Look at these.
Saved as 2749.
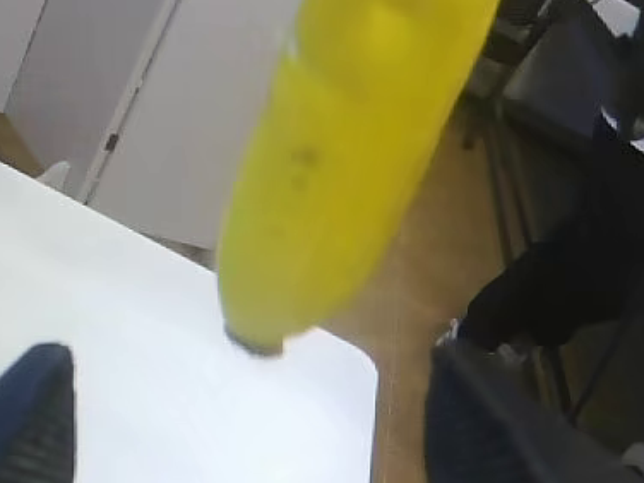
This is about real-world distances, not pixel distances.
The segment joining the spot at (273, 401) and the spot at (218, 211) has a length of 4ft.
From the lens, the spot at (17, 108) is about 7ft away.
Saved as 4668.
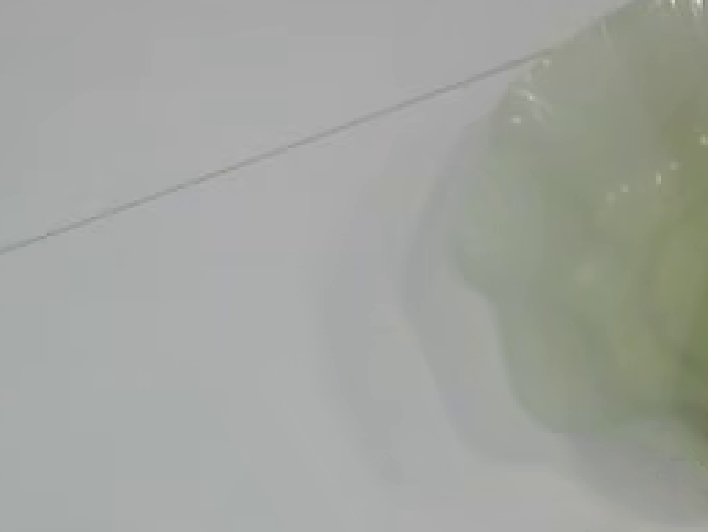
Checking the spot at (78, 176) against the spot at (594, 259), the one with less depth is the spot at (594, 259).
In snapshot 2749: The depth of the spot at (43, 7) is 6ft.
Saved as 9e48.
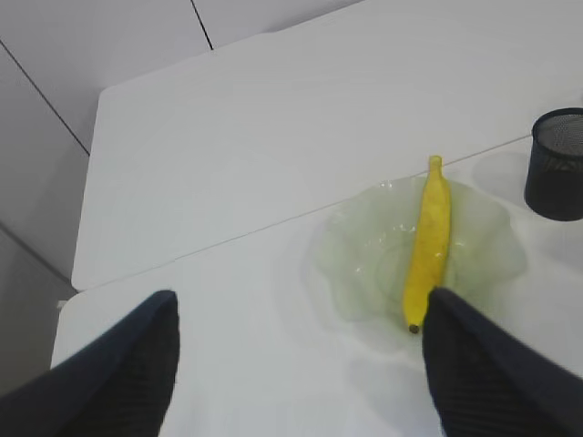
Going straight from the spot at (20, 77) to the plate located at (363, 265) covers 3ft.
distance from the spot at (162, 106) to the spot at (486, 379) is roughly 3ft
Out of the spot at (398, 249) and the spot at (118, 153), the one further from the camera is the spot at (118, 153).
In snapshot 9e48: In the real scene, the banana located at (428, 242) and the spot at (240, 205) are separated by 1ft, point to point.
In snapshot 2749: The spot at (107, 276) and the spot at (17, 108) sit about 5ft from each other.
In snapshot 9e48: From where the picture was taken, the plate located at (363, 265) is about 2ft away.
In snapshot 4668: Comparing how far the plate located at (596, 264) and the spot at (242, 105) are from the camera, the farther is the spot at (242, 105).
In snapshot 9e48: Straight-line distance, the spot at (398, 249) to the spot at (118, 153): 2ft.
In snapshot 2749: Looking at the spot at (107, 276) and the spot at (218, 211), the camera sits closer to the spot at (107, 276).
